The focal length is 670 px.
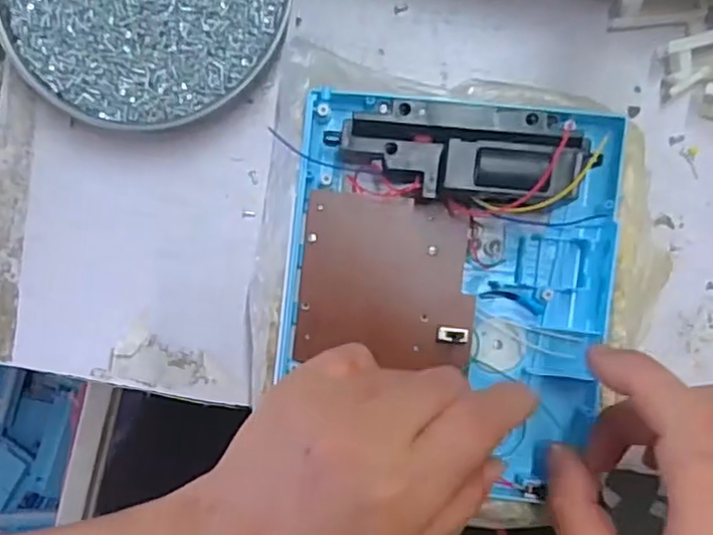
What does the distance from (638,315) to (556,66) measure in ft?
0.41

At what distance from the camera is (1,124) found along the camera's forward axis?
327 mm

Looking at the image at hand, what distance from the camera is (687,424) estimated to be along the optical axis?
21.0 cm

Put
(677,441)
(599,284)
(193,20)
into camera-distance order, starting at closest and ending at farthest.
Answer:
(677,441), (599,284), (193,20)

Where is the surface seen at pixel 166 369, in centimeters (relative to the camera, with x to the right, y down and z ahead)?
(-9.5, 5.1, 32.1)

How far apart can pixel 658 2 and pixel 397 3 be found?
0.388ft

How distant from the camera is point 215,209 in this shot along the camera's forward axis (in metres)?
0.32

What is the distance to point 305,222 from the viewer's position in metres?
0.29

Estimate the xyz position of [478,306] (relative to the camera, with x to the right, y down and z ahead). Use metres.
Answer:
(0.051, 0.018, 0.293)

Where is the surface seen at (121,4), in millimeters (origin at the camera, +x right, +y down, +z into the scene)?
(-112, -122, 321)

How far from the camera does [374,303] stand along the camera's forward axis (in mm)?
286

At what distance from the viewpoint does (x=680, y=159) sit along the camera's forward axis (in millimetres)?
330

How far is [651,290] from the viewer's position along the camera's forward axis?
0.943 feet

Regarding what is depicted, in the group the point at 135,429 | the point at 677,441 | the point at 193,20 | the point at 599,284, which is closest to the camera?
the point at 677,441

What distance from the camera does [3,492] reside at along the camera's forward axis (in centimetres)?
87.0

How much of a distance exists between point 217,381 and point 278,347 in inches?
2.28

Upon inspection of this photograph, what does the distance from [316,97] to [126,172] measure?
106mm

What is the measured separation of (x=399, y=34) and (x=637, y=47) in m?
0.11

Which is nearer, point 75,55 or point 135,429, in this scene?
point 75,55

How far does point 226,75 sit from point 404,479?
204 millimetres

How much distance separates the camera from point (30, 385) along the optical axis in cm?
90.7

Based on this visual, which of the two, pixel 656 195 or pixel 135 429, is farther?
pixel 135 429

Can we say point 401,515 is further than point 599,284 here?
No
